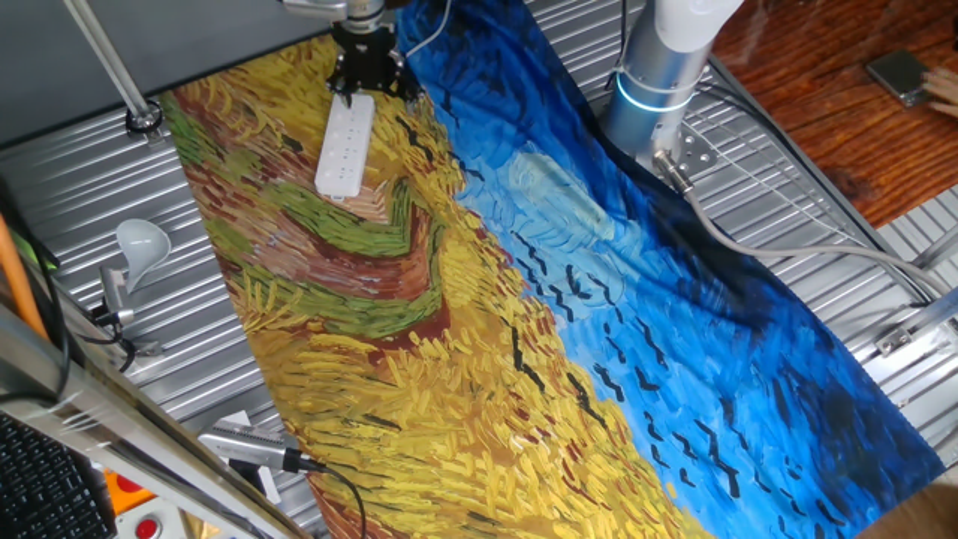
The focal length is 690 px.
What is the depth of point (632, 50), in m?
1.030
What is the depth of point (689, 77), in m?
1.025
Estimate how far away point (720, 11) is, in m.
0.910
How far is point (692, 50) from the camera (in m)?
0.974
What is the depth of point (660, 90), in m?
1.044
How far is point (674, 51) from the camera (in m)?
0.975
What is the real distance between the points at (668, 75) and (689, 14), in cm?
11.7
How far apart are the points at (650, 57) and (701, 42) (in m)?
0.073
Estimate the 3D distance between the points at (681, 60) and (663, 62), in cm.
2.5
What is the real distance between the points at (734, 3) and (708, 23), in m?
0.039
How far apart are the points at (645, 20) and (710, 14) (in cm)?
9.5
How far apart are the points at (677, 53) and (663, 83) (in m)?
0.060
